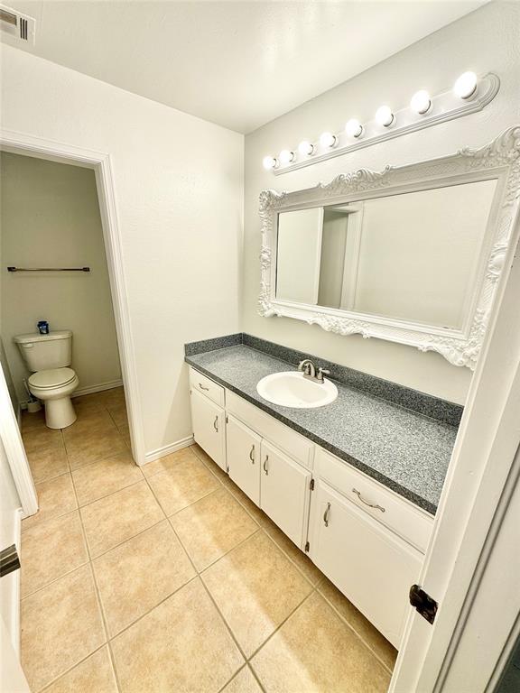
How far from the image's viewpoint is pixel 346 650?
1.11 m

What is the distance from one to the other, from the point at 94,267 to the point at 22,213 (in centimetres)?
65

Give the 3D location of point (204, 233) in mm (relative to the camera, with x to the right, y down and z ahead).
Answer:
(-380, -775, 1897)

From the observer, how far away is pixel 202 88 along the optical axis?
1.42 metres

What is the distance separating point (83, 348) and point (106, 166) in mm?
2020

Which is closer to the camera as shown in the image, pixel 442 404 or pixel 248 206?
pixel 442 404

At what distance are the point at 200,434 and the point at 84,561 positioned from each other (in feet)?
2.97

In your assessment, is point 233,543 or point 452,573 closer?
point 452,573

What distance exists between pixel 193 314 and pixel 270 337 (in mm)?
576

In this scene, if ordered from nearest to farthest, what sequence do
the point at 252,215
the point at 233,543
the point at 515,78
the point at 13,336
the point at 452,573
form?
the point at 452,573 < the point at 515,78 < the point at 233,543 < the point at 252,215 < the point at 13,336

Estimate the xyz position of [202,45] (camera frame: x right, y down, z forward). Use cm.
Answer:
(-24, -125, 115)

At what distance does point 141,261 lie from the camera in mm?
1691

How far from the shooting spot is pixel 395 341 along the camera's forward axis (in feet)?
4.23

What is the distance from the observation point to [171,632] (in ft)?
3.76

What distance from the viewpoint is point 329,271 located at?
5.14ft

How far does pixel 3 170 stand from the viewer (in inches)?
86.5

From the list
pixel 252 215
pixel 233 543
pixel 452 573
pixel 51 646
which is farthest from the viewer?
pixel 252 215

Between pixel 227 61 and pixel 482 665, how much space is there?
6.52ft

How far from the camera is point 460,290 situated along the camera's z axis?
110 cm

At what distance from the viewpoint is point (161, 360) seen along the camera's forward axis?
6.32ft

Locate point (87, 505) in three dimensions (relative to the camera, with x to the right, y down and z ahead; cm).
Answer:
(-107, 98, 171)

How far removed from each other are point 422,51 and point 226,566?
2.41 metres

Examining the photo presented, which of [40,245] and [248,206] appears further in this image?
[40,245]
